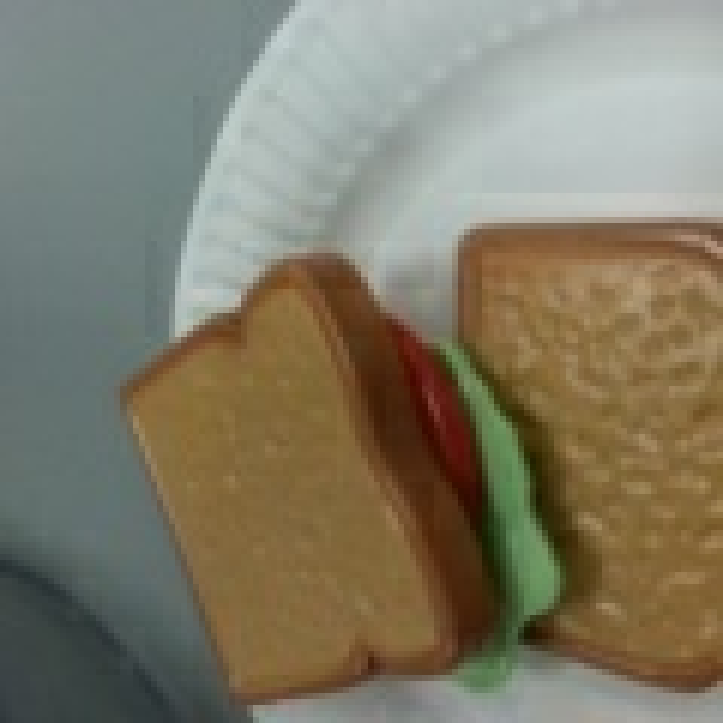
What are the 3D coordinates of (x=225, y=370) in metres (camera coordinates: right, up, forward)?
(-0.034, 0.004, 0.189)

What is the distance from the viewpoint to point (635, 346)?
0.16 m

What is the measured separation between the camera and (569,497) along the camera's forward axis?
0.17 meters

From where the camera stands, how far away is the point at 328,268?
0.17 meters

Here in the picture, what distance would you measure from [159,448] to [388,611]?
7.2 cm

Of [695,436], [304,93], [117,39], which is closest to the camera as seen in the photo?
[695,436]

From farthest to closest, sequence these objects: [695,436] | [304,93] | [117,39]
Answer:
[117,39] → [304,93] → [695,436]

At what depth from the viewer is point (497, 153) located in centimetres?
18.4

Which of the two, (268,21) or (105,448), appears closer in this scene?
(268,21)

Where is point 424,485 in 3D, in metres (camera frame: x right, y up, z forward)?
(0.006, -0.017, 0.166)

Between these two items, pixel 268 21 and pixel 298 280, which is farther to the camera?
pixel 268 21

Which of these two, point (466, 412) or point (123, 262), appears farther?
point (123, 262)

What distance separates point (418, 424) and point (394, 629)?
3.9cm

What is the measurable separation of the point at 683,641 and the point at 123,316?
7.11 inches

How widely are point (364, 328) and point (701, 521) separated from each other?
2.64 inches

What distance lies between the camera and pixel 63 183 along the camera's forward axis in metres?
0.27

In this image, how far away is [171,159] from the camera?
0.25 m

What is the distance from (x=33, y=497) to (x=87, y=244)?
90 millimetres

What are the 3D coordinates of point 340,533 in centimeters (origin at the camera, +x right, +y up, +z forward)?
(-1.0, -2.8, 17.6)

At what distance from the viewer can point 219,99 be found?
0.23m

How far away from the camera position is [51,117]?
0.27m

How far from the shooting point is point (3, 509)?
1.028 feet

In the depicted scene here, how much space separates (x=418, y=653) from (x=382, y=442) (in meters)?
0.04
